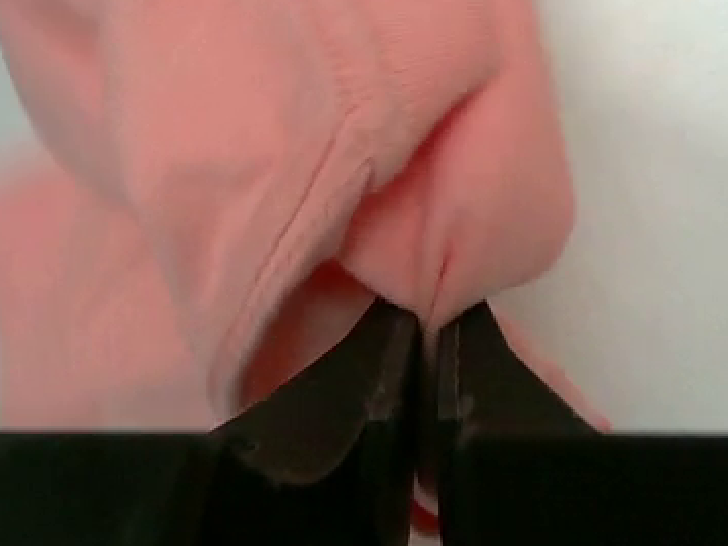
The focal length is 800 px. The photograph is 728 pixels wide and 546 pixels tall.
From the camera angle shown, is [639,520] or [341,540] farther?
[341,540]

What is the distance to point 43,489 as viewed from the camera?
3.6 centimetres

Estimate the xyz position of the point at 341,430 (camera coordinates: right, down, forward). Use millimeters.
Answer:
(-2, 16, 83)

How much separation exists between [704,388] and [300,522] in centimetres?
24.6

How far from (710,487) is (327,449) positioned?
48 millimetres

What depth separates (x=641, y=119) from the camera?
25.8cm

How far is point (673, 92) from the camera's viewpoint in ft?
0.83

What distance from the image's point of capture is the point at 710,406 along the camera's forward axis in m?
0.26

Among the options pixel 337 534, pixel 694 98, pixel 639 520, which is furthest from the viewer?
pixel 694 98

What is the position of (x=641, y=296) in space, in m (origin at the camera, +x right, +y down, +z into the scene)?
(0.095, 0.008, 0.265)

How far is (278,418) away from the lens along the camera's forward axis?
0.287ft

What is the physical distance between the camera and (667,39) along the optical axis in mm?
253

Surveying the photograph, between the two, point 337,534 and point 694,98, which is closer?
point 337,534

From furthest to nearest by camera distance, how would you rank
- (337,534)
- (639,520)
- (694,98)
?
(694,98) → (337,534) → (639,520)

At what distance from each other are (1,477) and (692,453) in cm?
3.0

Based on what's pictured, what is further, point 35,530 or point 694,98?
point 694,98

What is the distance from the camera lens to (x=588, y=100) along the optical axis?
26.2 cm

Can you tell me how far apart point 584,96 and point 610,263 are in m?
0.06

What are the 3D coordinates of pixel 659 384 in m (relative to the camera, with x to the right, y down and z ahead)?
(0.101, 0.038, 0.266)

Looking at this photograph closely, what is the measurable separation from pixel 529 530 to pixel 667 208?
24.7 centimetres

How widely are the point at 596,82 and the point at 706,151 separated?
0.144 ft

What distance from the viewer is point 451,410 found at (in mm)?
89

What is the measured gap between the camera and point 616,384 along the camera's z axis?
27.0 cm
